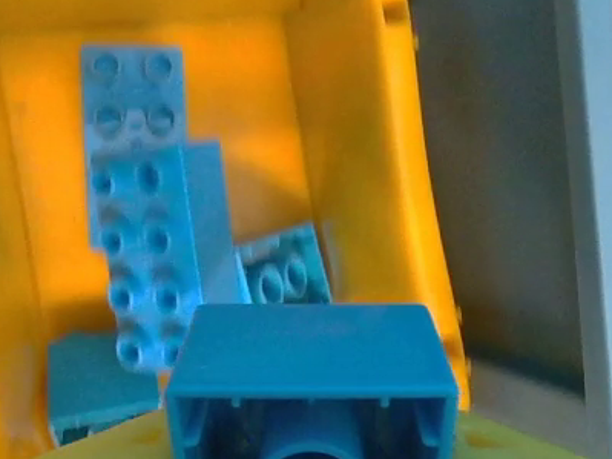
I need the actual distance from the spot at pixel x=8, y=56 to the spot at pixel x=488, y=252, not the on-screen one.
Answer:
16.0 cm
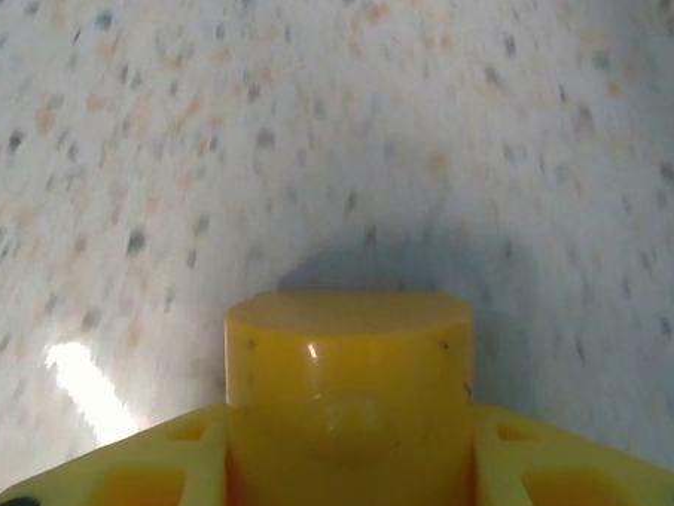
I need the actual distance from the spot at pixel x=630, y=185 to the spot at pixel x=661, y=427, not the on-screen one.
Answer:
4.2 cm
